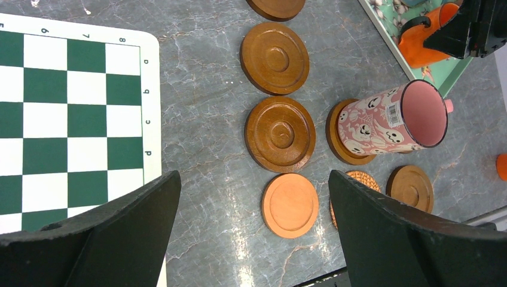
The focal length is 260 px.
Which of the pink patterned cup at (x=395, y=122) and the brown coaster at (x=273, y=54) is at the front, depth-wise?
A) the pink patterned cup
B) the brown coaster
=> A
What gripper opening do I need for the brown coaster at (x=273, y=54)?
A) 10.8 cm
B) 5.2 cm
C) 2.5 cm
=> A
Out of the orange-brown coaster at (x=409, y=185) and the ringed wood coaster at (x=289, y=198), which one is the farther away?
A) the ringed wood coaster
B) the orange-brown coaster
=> B
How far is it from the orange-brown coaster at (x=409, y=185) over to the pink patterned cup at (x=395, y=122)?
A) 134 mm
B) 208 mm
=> B
